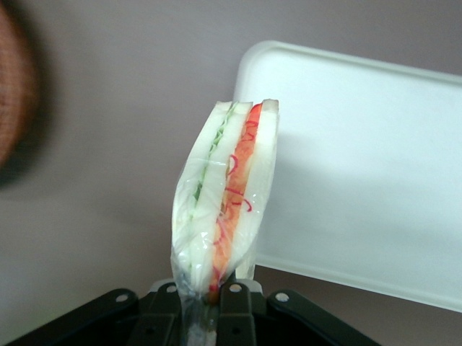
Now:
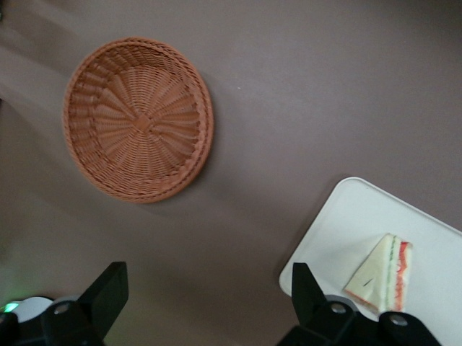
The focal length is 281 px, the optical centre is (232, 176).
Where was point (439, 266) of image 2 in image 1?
[440, 149]
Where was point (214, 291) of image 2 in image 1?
[138, 284]
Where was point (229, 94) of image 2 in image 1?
out of view
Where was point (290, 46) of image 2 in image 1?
out of view
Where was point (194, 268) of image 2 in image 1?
[101, 261]
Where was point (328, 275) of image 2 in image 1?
[282, 215]
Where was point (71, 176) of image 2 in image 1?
out of view
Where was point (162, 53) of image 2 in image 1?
out of view
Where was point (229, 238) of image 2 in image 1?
[128, 204]
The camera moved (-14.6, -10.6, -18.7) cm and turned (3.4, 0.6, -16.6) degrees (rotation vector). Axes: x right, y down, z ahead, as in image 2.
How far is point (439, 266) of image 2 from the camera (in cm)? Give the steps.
In image 1: (440, 149)
Lens distortion: small
Without the rotation = (440, 149) rotated by (-3.4, -0.6, 16.6) degrees = (433, 225)
Disparity in y = 225 − 266 = -41 px
Pixels from centre = 225 − 176 = 49 px
Depth = (focal length × move down − pixels from centre × move ahead) ÷ disparity = (281 × (-10.6) − 49 × (-18.7)) ÷ (-41) = (-2978.6 − (-916.3)) ÷ (-41) = -2062.3 ÷ (-41) = 50.3 cm
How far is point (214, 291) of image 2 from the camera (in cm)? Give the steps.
In image 1: (138, 284)
Lens distortion: small
Without the rotation = (138, 284) rotated by (-3.4, -0.6, 16.6) degrees = (103, 271)
Disparity in x = 103 − 214 = -111 px
Pixels from centre = 103 − 232 = -129 px
Depth = (focal length × move right − pixels from centre × move ahead) ÷ disparity = (281 × (-14.6) − (-129) × (-18.7)) ÷ (-111) = (-4102.6 − 2412.3) ÷ (-111) = -6514.9 ÷ (-111) = 58.7 cm
